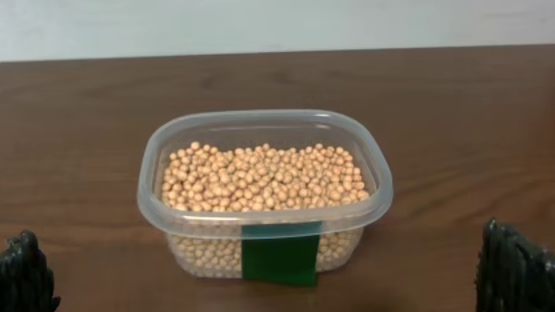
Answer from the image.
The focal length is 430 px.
Prompt: in the picture how much farther away the surface at x=12, y=20 is than the surface at x=228, y=194
Response: 24.9 cm

Prompt: Which one's further back, the surface at x=496, y=124 or the surface at x=240, y=59?
Response: the surface at x=240, y=59

Prompt: How far away from the viewer does the surface at x=314, y=46 sit?
Response: 62.0 cm

Prompt: Give me the depth of the surface at x=150, y=164.
Response: 28.3 cm

Prompt: Estimate the camera's range to the surface at x=62, y=23.
Response: 54.5 cm

Prompt: what's the real distance the surface at x=240, y=59 to the surface at x=496, y=124
Response: 32.5 cm

